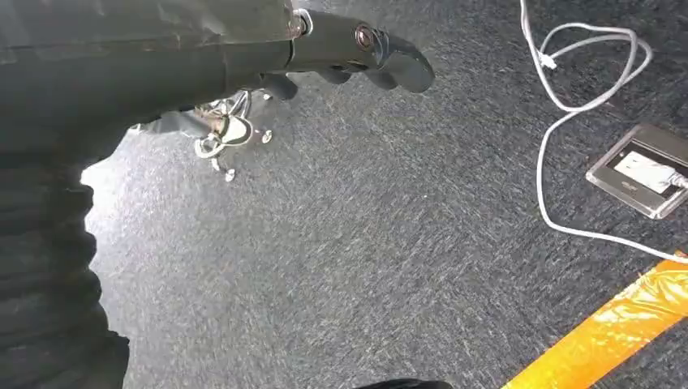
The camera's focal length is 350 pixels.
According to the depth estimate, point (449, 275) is 55 cm from the camera.
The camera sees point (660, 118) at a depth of 45 cm.
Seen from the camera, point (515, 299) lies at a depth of 48 cm.
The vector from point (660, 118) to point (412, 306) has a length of 43 cm.
